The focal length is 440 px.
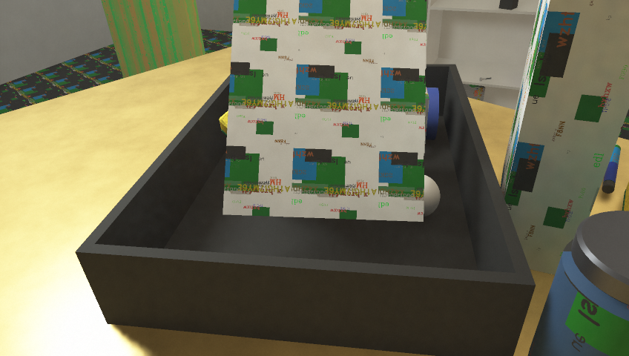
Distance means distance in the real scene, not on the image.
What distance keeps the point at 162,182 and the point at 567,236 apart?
0.345 metres

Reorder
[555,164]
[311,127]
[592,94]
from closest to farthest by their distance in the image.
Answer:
[592,94] → [555,164] → [311,127]

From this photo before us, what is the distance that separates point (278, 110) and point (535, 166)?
20.5 centimetres

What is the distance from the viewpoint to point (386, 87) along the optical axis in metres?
0.378

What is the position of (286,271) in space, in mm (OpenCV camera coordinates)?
(-18, 60, 286)

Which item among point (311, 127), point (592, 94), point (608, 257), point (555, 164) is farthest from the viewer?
point (311, 127)

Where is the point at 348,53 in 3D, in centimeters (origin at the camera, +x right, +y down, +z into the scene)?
(3.0, -10.6, 38.0)

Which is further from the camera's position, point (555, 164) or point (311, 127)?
point (311, 127)

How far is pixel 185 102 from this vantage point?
0.718 metres

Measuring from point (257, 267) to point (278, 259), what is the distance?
1.5 cm

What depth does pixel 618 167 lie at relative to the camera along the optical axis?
0.502 metres

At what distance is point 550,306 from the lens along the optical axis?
0.262 metres

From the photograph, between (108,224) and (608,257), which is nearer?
(608,257)

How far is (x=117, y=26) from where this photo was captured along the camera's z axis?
2.250m

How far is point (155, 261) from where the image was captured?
300 millimetres

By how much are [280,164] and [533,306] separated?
0.228 m

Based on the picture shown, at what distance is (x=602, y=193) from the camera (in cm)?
46.1

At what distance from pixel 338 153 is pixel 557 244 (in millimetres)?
189

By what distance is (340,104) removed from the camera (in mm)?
376

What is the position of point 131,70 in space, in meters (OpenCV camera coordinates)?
(-0.972, -0.570, 2.359)

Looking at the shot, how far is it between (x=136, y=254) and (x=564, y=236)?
320mm

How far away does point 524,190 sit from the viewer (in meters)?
0.341
